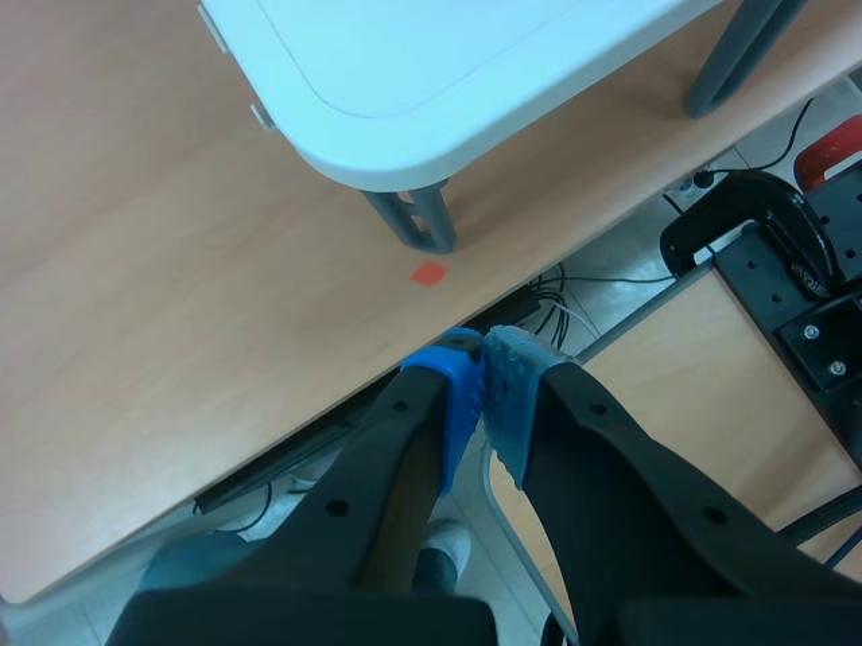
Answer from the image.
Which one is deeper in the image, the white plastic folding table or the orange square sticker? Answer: the orange square sticker
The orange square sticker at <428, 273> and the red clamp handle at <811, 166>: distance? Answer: 33.0 cm
